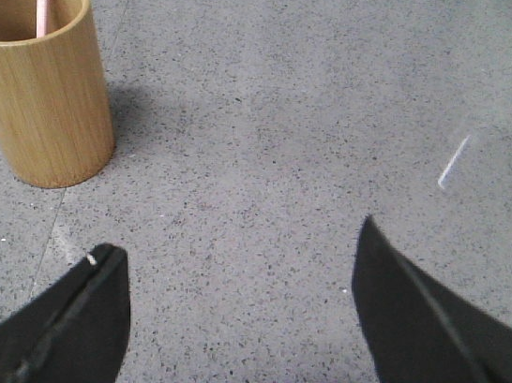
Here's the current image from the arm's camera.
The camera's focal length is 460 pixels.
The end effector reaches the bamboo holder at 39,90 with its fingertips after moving 0.11 m to the left, 0.01 m up and 0.16 m forward.
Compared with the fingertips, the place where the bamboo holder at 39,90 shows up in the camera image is higher.
